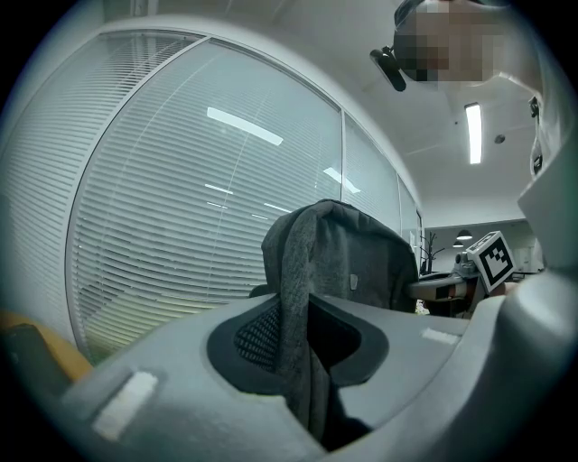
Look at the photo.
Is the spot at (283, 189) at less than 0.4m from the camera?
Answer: no
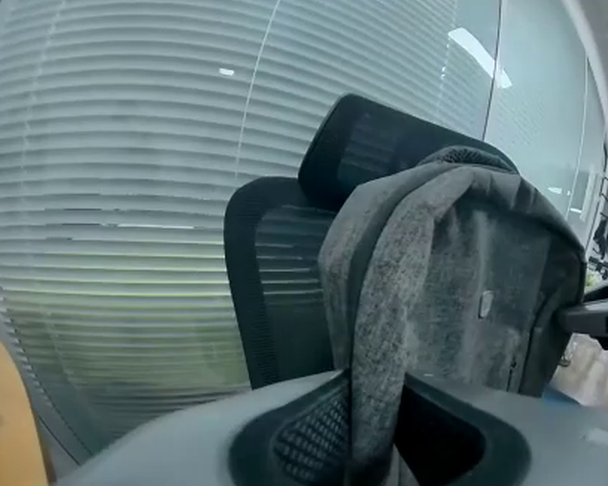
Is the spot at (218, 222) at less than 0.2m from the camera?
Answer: no
